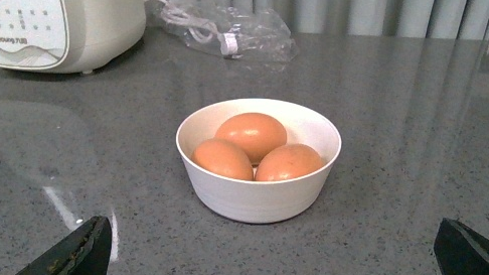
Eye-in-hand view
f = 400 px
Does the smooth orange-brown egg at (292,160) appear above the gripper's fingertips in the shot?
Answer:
yes
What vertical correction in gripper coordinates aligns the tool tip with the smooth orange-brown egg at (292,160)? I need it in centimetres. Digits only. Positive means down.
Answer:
7.6
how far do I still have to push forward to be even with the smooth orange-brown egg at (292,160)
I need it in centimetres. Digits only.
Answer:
14.9
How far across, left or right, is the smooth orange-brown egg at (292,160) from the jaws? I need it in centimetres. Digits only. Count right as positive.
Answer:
3.0
